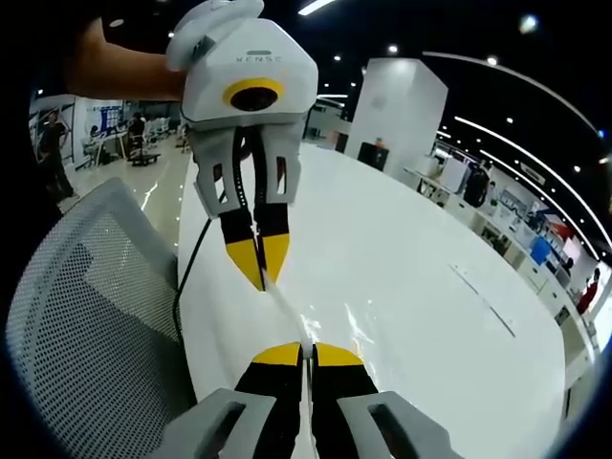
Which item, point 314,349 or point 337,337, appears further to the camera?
point 337,337

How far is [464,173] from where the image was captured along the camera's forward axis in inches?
61.30

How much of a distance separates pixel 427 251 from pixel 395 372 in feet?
1.24

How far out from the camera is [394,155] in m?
2.15

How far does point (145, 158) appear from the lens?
2915mm

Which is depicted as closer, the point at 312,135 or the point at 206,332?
the point at 206,332

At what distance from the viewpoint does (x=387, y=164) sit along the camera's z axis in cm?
221.6

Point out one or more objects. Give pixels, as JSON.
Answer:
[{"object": "mesh chair", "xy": [86, 306]}]

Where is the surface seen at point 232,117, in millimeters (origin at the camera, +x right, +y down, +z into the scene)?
(-45, -78, 100)

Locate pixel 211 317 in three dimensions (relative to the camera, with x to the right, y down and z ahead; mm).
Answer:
(-111, 86, 207)

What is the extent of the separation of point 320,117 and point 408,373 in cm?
537.7

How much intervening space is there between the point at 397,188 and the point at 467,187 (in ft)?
4.62

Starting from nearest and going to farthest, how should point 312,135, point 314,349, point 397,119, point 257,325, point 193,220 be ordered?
1. point 314,349
2. point 257,325
3. point 193,220
4. point 397,119
5. point 312,135

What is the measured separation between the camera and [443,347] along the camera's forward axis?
9.00 inches

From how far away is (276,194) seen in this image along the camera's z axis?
0.15 metres

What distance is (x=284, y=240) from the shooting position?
16.1cm

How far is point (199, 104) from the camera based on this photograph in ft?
0.26

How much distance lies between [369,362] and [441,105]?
3.13 m
